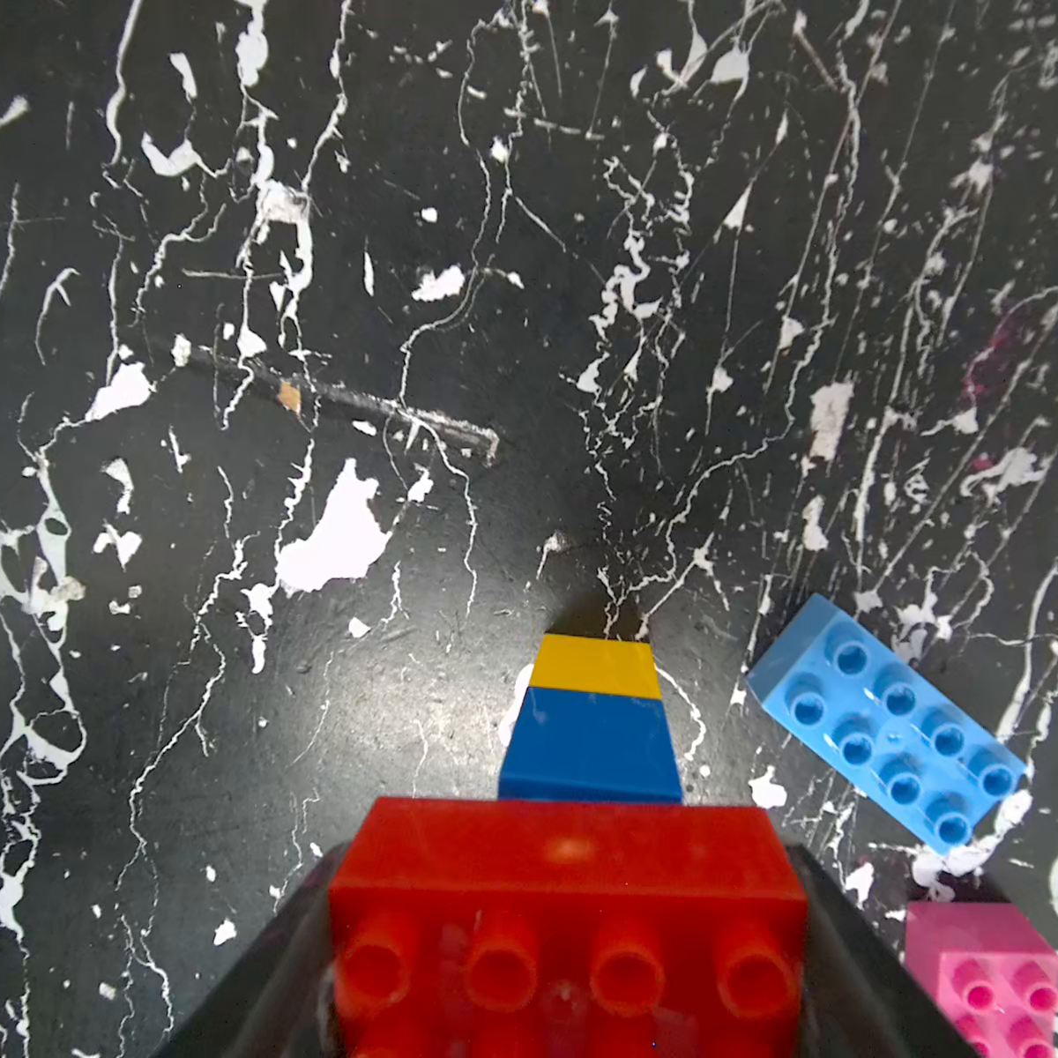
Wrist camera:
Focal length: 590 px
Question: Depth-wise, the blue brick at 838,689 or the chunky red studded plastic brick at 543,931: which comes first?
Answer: chunky red studded plastic brick

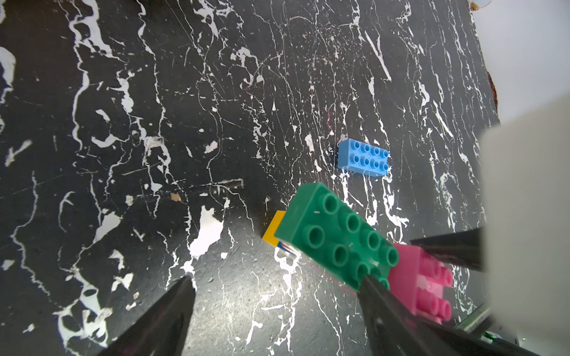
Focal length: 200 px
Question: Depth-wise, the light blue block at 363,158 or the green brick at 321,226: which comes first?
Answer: green brick

